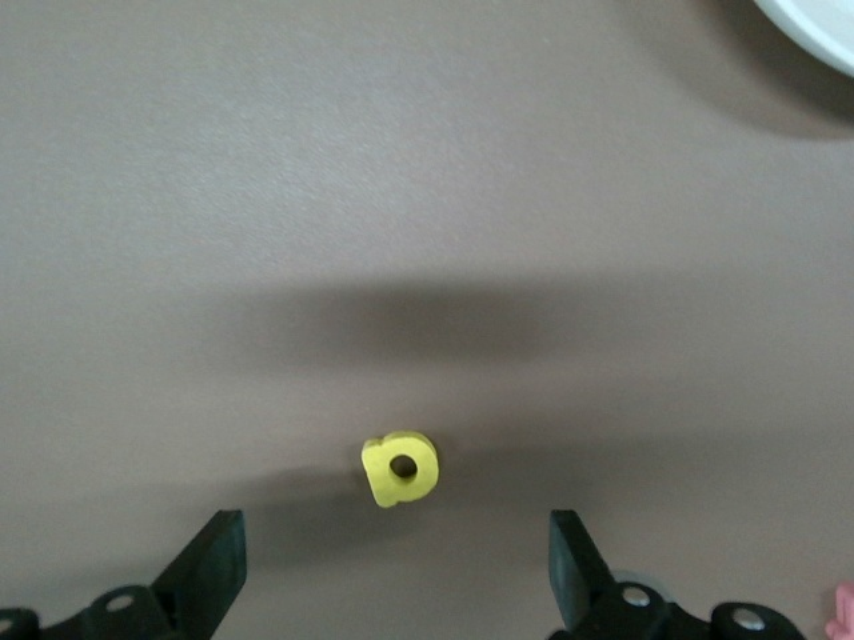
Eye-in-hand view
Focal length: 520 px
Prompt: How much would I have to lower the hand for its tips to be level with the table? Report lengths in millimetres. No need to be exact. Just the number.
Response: 28

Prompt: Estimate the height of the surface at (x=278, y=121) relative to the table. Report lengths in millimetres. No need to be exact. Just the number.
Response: 0

